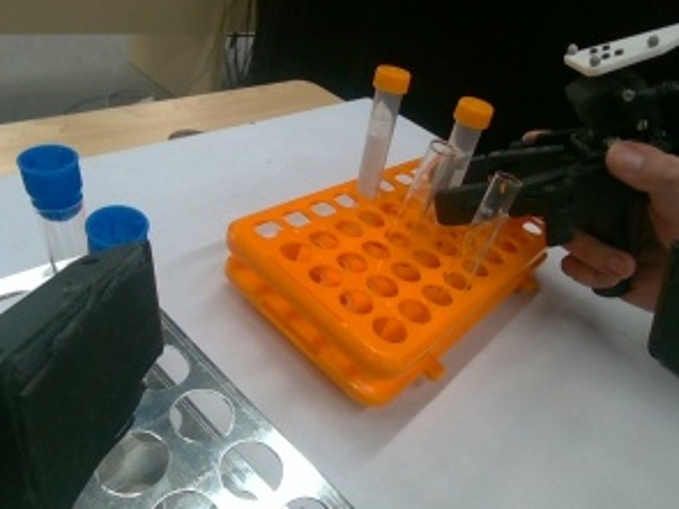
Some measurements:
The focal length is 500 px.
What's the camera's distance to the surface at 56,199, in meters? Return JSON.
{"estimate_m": 0.151}

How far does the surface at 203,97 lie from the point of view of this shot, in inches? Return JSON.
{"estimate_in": 21.8}

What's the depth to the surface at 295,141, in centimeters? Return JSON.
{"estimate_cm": 48.5}

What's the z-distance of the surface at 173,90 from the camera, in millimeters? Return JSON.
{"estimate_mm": 1929}

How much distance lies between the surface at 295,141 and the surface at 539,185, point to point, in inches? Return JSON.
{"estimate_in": 10.2}

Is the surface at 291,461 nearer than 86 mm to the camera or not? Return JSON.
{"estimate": false}

